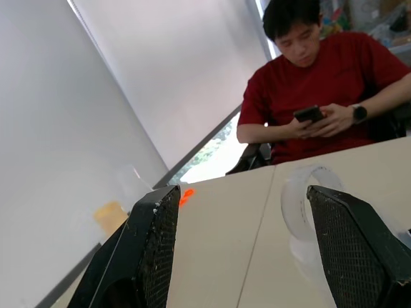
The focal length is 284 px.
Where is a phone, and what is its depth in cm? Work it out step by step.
Position in the image: (308, 113)
Edge pixels: (297, 120), (321, 112)
Size in the image = √((321 - 297)² + (120 - 112)²) = 25 px
Actual size ≈ 7.6 cm
Depth = focal length × actual size / size in the image = 284 × 7.6 / 25 = 86.3 cm
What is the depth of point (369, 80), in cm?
98.9
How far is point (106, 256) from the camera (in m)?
0.065
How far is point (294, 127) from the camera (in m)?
0.959
